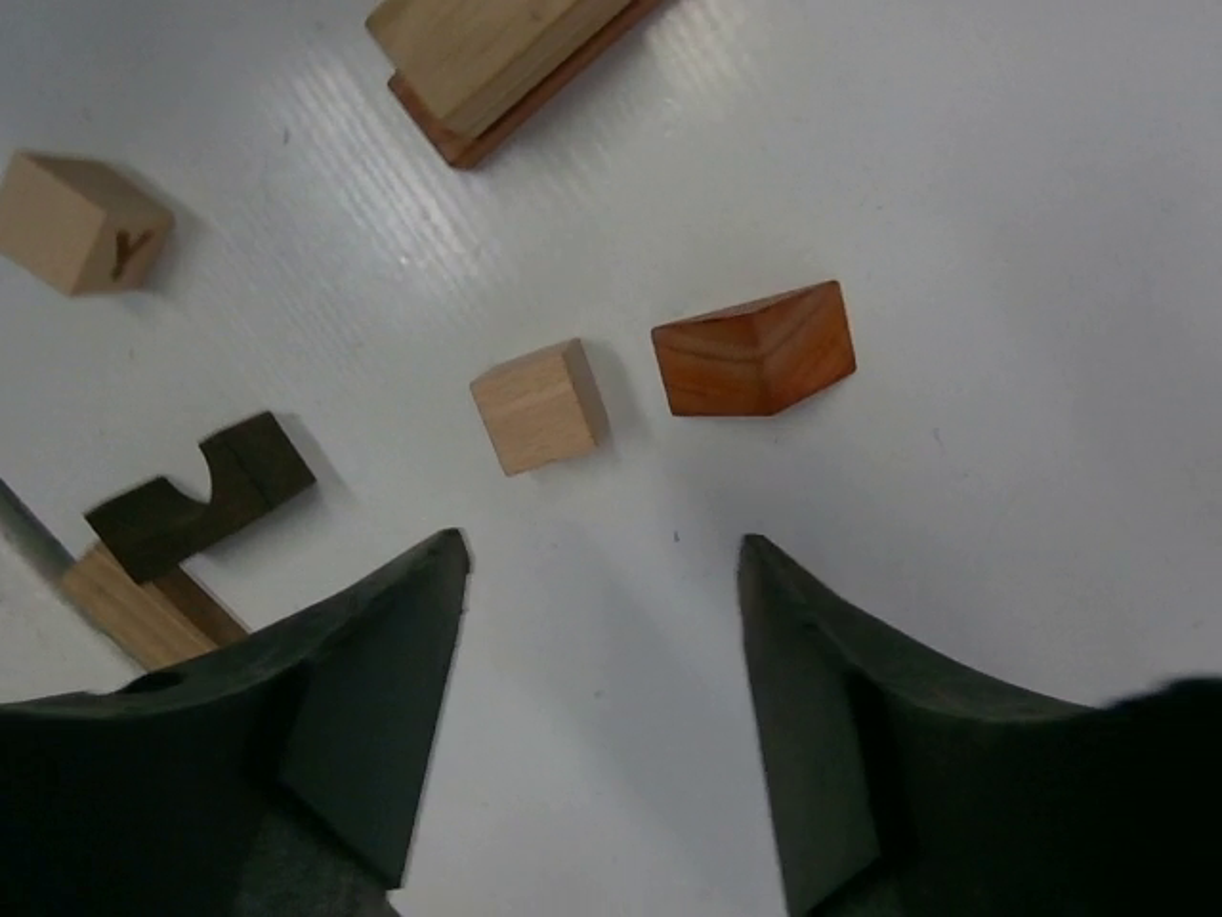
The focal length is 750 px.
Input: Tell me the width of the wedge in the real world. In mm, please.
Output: Around 31 millimetres.
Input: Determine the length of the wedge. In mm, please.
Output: Around 59 millimetres.
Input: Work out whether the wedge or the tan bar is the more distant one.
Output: The tan bar.
